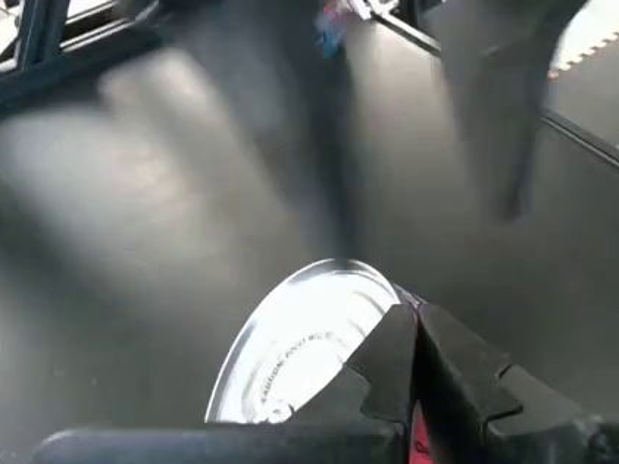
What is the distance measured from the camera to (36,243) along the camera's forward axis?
27.3cm

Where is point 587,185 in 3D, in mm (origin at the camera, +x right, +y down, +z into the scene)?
(129, -22, 206)

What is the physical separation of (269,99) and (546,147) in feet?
0.60

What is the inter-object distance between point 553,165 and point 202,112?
21.6cm

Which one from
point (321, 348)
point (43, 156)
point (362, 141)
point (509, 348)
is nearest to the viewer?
point (321, 348)

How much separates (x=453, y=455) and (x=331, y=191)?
0.18m

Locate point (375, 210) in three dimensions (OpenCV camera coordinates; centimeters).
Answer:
(3.2, -1.0, 22.8)

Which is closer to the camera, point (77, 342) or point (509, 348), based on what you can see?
point (509, 348)

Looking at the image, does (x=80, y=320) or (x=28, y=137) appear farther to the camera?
(x=28, y=137)

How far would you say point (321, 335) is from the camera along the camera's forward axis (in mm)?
136

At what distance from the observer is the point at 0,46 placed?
15.55 inches

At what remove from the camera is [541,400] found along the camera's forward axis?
0.06 metres

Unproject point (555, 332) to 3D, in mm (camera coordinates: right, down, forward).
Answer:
(92, 38, 166)

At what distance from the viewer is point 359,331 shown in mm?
129

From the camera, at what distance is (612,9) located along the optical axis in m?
1.68

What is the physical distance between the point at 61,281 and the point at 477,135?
0.691ft

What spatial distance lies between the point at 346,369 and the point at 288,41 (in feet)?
0.20

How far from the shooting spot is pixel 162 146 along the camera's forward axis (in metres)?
0.30

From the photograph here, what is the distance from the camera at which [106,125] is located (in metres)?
0.33

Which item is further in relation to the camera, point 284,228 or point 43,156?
point 43,156

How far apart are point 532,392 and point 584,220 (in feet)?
0.53

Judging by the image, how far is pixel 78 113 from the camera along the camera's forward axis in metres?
0.35

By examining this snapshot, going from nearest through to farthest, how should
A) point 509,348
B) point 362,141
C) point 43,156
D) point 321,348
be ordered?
point 321,348 → point 509,348 → point 362,141 → point 43,156
